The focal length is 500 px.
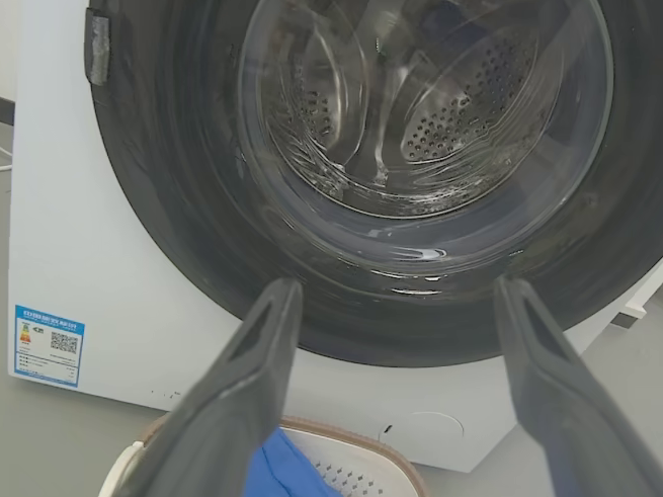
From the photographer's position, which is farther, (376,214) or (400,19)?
(376,214)

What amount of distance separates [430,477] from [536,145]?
523 millimetres

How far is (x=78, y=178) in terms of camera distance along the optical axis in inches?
18.39

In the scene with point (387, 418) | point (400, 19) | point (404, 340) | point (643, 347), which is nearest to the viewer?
point (400, 19)

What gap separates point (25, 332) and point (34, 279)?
0.082 metres

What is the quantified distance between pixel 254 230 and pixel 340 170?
100mm

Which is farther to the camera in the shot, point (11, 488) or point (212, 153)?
point (11, 488)

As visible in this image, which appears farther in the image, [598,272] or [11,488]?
[11,488]

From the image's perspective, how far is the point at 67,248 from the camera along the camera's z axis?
51.0cm

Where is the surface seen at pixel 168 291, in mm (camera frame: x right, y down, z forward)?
(-163, 43, 530)

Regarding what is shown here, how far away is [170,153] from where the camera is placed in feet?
1.370

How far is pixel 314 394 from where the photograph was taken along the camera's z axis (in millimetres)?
612

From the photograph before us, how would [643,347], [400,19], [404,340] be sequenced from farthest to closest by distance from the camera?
1. [643,347]
2. [404,340]
3. [400,19]

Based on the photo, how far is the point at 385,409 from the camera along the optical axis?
0.626 m

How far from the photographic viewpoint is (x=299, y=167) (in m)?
0.479

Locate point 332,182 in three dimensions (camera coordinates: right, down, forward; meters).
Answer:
(0.001, -0.064, 0.493)

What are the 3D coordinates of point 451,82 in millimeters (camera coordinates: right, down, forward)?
(105, -147, 430)

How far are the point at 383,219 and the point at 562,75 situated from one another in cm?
21.7

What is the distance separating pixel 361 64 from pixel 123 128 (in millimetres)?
195

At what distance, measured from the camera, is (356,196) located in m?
0.502

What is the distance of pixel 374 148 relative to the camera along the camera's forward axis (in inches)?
18.69

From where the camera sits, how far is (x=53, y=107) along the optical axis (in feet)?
1.414

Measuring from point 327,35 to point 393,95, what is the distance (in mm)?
75
